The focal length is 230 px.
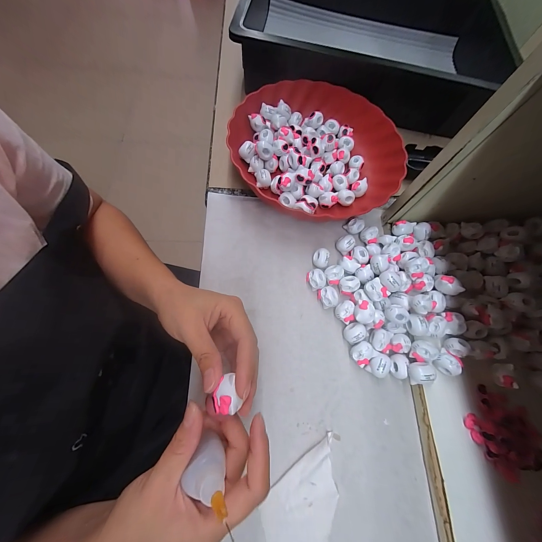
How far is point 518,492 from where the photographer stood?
22.3 cm

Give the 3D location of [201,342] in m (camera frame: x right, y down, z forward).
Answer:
(-0.054, 0.056, 0.182)

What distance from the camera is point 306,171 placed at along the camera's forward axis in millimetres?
309

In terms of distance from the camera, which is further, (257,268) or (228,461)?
(257,268)

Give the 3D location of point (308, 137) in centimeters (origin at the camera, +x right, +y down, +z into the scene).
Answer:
(5.4, -19.3, 33.5)

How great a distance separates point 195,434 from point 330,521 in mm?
176

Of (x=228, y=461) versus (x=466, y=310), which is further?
(x=466, y=310)

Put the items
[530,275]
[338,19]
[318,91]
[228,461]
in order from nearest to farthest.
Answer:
[228,461] → [530,275] → [318,91] → [338,19]

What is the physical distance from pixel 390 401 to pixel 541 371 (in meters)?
0.169

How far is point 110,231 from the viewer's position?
269mm

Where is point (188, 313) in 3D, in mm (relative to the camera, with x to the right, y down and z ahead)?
(-69, 36, 196)

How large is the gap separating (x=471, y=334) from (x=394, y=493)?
0.609ft

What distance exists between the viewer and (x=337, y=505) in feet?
0.727

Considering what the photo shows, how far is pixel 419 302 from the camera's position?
25.2 centimetres

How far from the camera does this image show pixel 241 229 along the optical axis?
12.56 inches

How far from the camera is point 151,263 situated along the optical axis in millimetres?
249

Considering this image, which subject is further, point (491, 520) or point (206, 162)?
point (206, 162)

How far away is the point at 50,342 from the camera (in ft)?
0.575

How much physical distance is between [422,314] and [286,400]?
17.7cm

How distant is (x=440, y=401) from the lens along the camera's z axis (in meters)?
0.250

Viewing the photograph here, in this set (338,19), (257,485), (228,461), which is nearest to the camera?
(257,485)

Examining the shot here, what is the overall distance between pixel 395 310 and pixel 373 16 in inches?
23.38

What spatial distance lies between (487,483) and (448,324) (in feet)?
0.496
